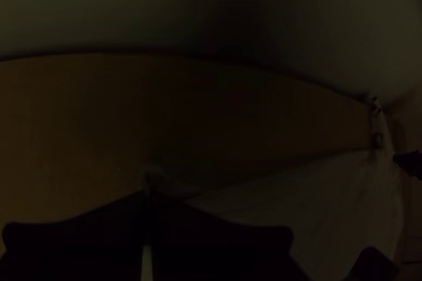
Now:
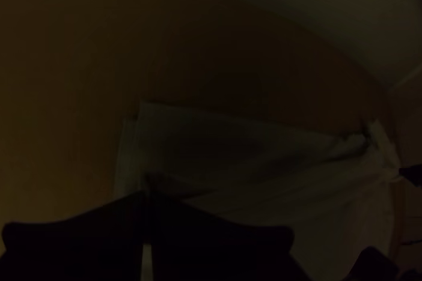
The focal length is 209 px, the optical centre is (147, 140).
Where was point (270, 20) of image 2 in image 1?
[319, 108]
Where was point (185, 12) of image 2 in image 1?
[198, 148]
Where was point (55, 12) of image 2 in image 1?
out of view
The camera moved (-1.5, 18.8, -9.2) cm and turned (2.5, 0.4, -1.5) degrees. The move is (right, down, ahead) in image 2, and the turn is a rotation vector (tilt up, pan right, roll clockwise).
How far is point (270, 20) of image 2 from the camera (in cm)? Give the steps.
Same point in image 1: (319, 108)
Lens distortion: too large to triangulate
Depth by eye ≈ 27.6 cm
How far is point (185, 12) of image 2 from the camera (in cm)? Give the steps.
Same point in image 1: (198, 148)
Lens distortion: too large to triangulate
Depth by eye ≈ 24.1 cm
